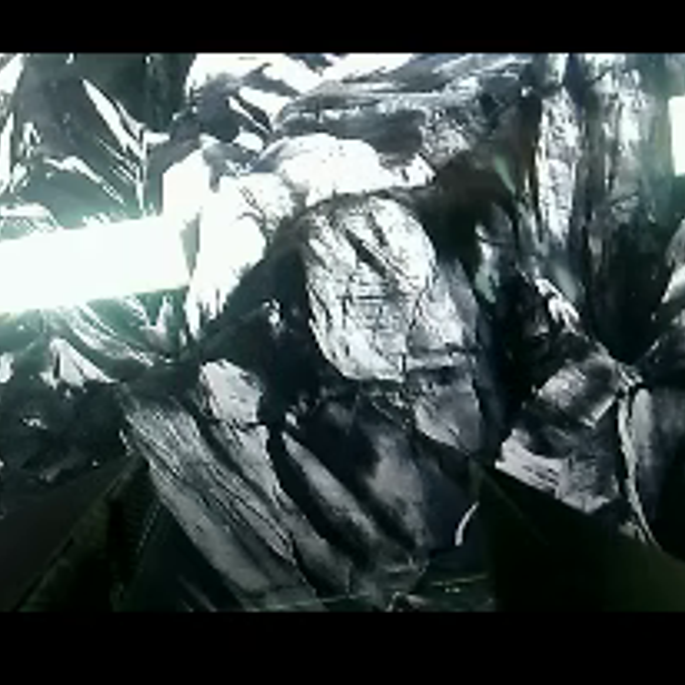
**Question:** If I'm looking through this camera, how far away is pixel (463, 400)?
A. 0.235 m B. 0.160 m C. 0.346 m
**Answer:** C.

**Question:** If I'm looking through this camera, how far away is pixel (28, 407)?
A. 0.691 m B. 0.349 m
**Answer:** B.

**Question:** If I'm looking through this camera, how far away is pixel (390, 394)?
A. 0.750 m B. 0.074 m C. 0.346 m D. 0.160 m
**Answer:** C.

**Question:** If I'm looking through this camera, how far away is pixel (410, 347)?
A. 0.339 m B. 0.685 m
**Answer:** A.

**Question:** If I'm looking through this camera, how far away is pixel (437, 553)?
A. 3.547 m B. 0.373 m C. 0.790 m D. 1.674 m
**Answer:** B.

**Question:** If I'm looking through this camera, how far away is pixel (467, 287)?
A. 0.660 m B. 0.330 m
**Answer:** B.

